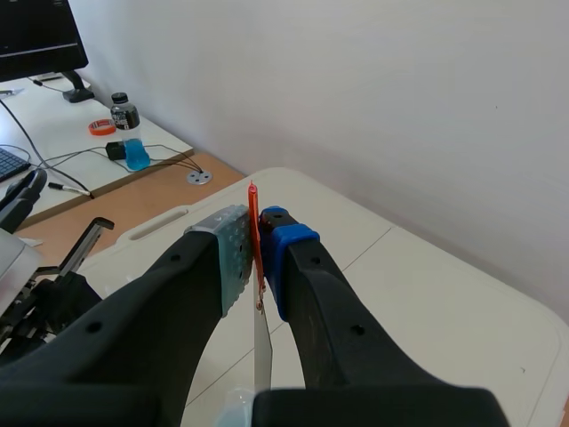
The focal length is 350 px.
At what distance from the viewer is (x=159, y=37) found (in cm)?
101.9

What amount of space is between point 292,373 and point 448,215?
428 millimetres

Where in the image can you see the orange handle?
(253,200)

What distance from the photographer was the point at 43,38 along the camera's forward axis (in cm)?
114.0

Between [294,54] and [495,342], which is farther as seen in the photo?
[294,54]

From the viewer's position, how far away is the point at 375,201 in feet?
2.463

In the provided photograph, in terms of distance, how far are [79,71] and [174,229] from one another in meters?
1.457

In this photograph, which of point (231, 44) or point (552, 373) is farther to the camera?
point (231, 44)

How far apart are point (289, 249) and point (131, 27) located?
1.274 m

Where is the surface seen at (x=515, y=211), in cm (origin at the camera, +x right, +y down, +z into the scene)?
(36.2, -0.1, 55.3)

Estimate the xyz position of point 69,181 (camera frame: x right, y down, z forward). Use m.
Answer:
(-0.633, -0.085, 0.991)

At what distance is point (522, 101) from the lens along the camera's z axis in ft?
1.566

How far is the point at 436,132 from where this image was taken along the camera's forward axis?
58.3 centimetres

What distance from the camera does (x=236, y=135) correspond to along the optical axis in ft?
3.240

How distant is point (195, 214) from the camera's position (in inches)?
22.48

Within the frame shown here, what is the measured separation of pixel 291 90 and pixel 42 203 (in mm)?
726

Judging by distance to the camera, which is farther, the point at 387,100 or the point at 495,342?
the point at 387,100

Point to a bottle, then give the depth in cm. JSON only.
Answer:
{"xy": [127, 135], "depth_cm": 101.1}

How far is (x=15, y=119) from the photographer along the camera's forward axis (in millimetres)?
1252
